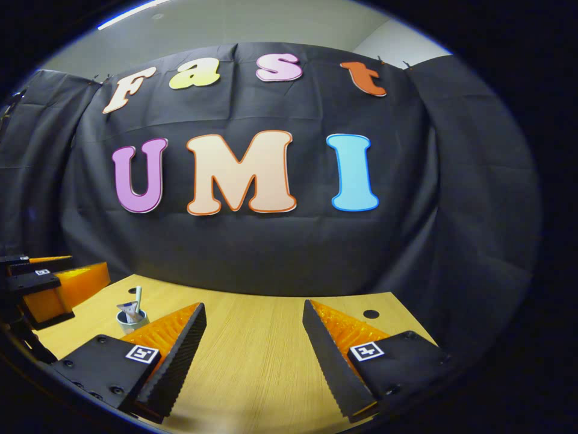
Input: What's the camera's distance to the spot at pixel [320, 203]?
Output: Approx. 614 millimeters.
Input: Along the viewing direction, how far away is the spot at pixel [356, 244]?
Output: Approx. 632 millimeters.
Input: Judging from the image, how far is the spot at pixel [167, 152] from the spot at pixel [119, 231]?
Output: Approx. 446 millimeters.
